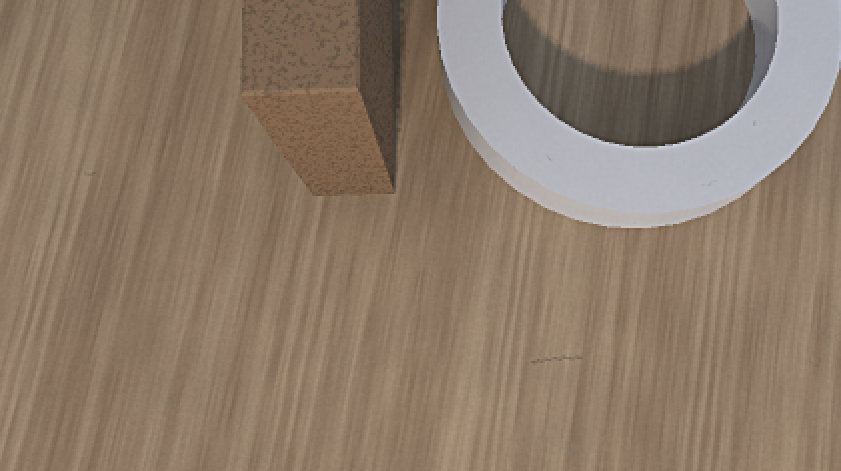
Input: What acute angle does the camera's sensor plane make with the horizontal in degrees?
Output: 9 degrees
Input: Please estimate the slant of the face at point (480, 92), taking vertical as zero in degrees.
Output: 90 degrees
